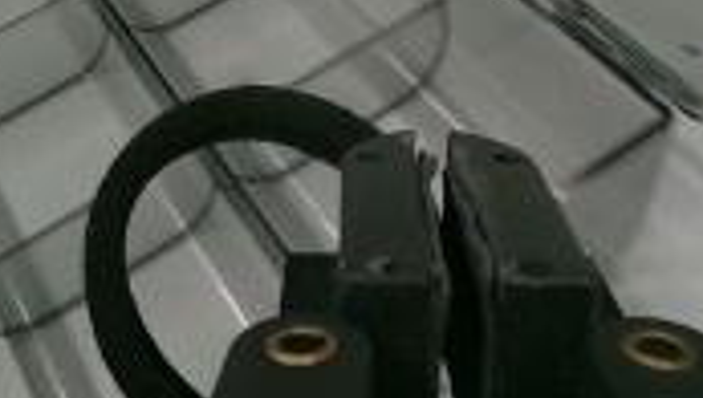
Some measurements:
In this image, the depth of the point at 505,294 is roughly 7.1 cm.
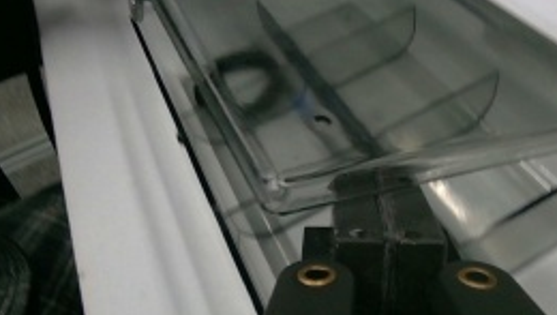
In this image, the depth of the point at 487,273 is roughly 6.7 cm.
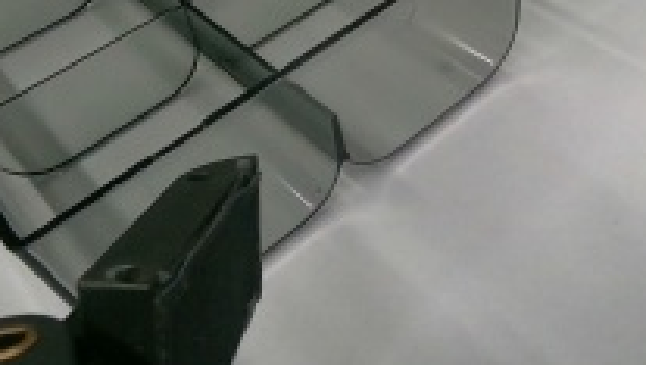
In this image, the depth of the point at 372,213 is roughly 15.7 cm.
